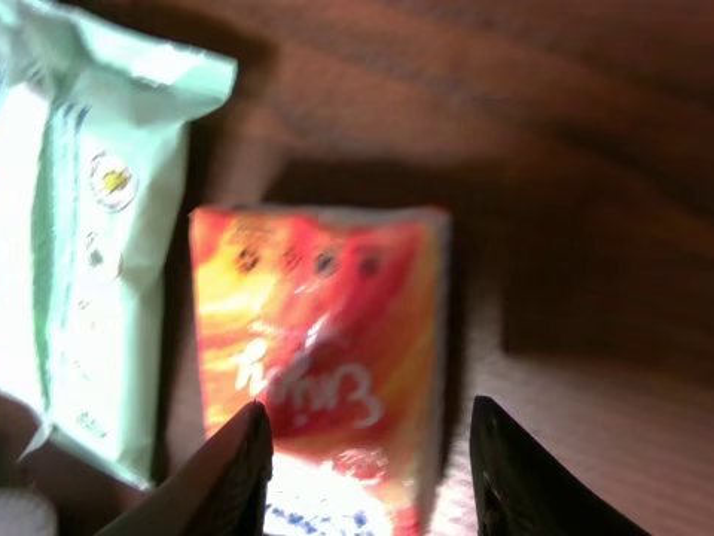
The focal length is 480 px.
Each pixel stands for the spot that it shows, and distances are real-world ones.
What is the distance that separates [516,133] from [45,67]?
11.0 cm

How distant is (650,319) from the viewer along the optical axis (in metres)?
0.099

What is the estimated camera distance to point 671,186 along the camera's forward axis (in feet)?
0.307

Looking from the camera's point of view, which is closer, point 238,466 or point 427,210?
point 238,466

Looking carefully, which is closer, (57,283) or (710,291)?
(710,291)

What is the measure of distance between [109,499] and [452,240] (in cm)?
14.9

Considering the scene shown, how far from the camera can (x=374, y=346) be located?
0.302ft

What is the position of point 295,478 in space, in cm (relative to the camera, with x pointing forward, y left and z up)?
(10.1, 1.3, -4.4)

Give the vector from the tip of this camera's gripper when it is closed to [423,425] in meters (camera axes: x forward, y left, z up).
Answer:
(0.001, -0.012, 0.003)

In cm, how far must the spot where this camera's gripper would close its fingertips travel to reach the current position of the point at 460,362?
3.3

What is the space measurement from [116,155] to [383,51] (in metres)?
0.064

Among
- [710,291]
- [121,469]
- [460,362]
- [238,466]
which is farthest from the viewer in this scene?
[121,469]

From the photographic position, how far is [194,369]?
0.469ft

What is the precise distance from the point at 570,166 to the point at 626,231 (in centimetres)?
1.8

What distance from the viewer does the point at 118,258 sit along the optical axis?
0.114 metres

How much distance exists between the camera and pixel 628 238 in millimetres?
98

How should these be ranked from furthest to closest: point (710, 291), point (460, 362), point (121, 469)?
1. point (121, 469)
2. point (460, 362)
3. point (710, 291)

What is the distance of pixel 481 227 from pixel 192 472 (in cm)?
7.5

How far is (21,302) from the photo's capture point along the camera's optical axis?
0.432 feet

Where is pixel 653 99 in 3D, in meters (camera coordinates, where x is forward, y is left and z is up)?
(0.092, -0.058, 0.033)

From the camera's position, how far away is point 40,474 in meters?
0.177

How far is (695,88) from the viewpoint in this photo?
89 mm

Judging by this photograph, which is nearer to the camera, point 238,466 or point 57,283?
point 238,466

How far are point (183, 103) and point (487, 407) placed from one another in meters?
0.091

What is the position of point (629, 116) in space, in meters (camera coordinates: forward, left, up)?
(0.094, -0.054, 0.030)

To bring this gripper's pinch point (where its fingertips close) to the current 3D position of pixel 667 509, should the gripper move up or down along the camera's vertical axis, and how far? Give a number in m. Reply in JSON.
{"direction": "down", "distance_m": 0.019}

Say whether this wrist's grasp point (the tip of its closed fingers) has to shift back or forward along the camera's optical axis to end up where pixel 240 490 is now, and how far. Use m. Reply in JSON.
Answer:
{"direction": "back", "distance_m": 0.024}
